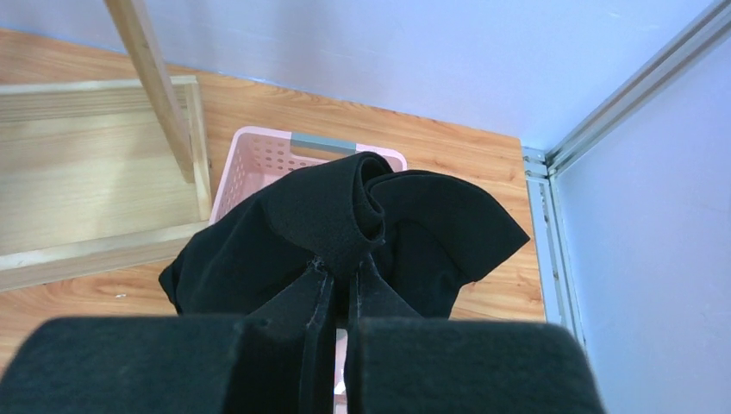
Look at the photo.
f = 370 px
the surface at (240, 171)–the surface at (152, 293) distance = 17.0 centimeters
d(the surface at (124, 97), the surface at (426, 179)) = 48.6 centimeters
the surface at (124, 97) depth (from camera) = 48.1 centimeters
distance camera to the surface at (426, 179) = 15.6 centimeters
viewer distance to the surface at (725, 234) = 38.4 centimeters
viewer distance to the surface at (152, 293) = 40.9 centimeters
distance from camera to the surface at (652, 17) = 43.9 centimeters
